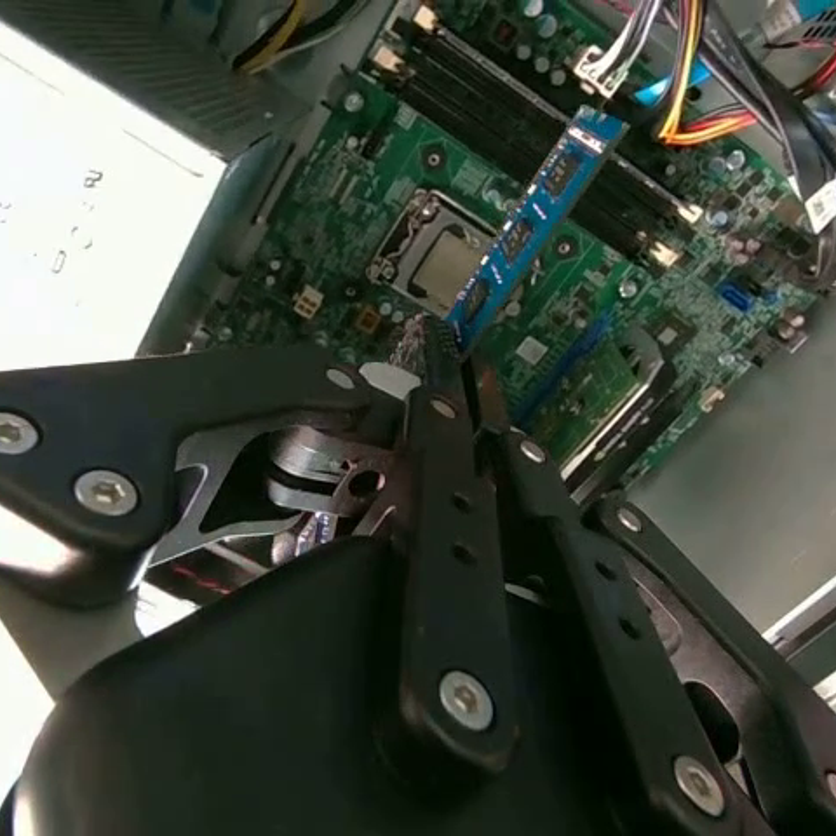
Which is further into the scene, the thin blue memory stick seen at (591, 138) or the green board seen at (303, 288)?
The green board.
